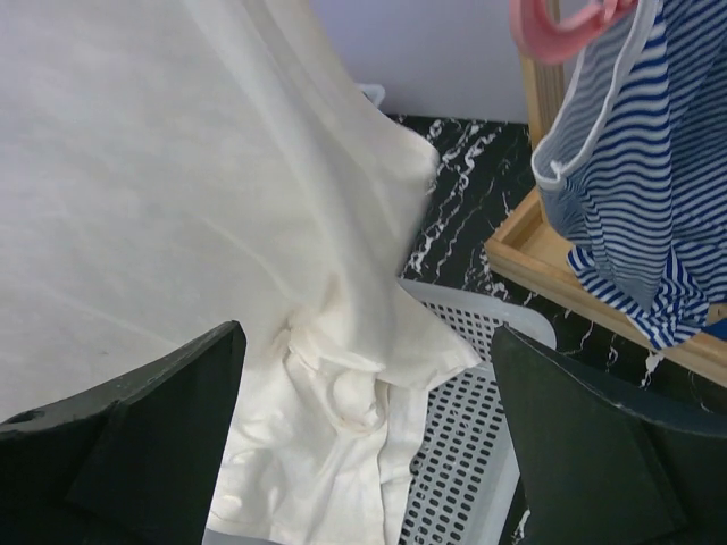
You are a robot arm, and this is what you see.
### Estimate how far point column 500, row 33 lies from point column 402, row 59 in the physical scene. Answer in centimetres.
Close to 19.4 cm.

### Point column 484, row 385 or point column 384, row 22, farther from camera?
Looks like point column 384, row 22.

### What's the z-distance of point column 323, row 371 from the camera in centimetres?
I'd estimate 47.6 cm.

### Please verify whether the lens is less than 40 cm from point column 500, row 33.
No

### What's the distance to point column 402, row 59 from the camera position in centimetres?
Maybe 77.4 cm.

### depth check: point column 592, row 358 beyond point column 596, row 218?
Yes

